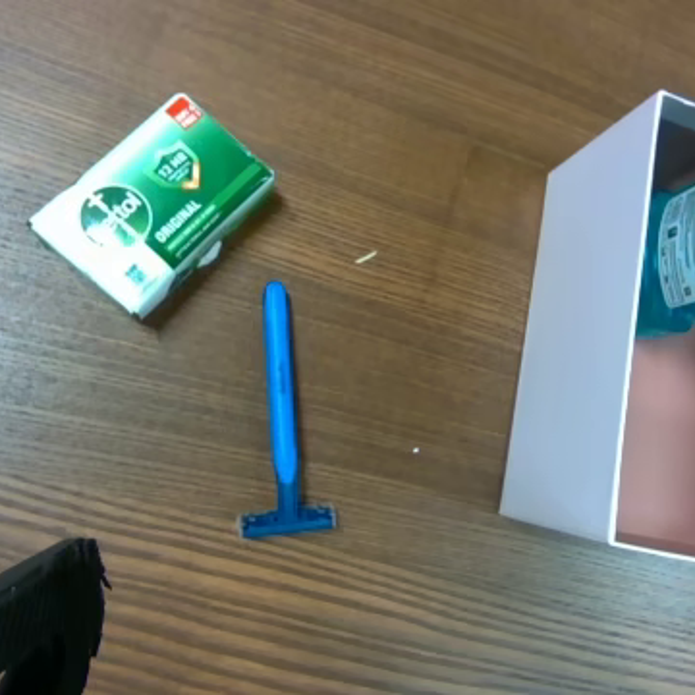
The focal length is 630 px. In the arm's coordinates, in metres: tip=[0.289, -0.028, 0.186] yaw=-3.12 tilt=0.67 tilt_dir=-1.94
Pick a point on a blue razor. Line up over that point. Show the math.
Blue razor: at (296, 518)
Going straight down, the gripper lands at: (277, 490)
Error right in the picture ≈ 0.010 m
Error up in the picture ≈ -0.013 m
Picture right, in the arm's axes = (cos(yaw), sin(yaw)) = (cos(-3.12), sin(-3.12)) = (-1.000, -0.022)
Picture up, in the arm's axes = (-sin(yaw), cos(yaw)) = (0.022, -1.000)
Move = error right × picture right + error up × picture up = 0.010 × (-1.000, -0.022) + (-0.013) × (0.022, -1.000) = (-0.010, 0.013) m
Target = tip + move = (0.289, -0.028) + (-0.010, 0.013) = (0.279, -0.015) m
Distance to move = √((-0.010)² + 0.013²) = 0.016 m
Already lined up (within 0.02 m)? 0.016 < 0.02, so yes
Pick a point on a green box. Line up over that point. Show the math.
Green box: at (138, 222)
Going straight down, the gripper lands at: (277, 490)
Error right in the picture ≈ -0.063 m
Error up in the picture ≈ 0.108 m
Picture right, in the arm's axes = (cos(yaw), sin(yaw)) = (cos(-3.12), sin(-3.12)) = (-1.000, -0.022)
Picture up, in the arm's axes = (-sin(yaw), cos(yaw)) = (0.022, -1.000)
Move = error right × picture right + error up × picture up = -0.063 × (-1.000, -0.022) + 0.108 × (0.022, -1.000) = (0.065, -0.107) m
Target = tip + move = (0.289, -0.028) + (0.065, -0.107) = (0.354, -0.135) m
Distance to move = √(0.065² + (-0.107)²) = 0.125 m
Already lined up (within 0.02 m)? 0.125 ≥ 0.02, so no
